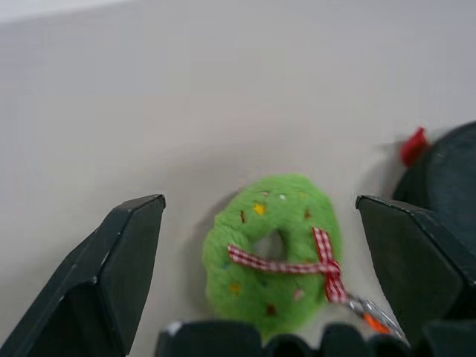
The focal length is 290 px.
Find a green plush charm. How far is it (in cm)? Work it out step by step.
Pixel: (266, 294)
Opposite edges: (204, 261), (340, 249)
Apparent span = √((340 - 204)² + (261 - 249)²) = 137 px
Actual span ≈ 6.3 cm
Distance = focal length · actual span / apparent span = 290 · 6.3 / 137 = 13.3 cm
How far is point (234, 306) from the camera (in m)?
0.122
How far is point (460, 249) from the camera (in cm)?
6.4
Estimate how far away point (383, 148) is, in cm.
19.0
